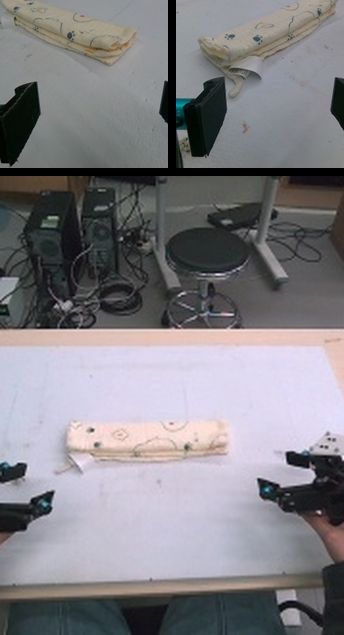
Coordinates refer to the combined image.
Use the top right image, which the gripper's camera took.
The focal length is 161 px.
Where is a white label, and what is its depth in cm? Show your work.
Pixel: (250, 68)
Edges: (231, 66), (262, 67)
Size in pixels = sqrt((262 - 231)^2 + (67 - 66)^2) = 31 px
Actual size: about 4.0 cm
Depth = focal length * actual size / size in pixels = 161 * 4.0 / 31 = 20.8 cm
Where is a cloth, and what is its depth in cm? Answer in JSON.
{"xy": [270, 32], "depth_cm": 23.3}
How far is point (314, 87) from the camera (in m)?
0.209
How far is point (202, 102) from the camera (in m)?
0.071
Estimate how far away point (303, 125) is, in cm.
17.3
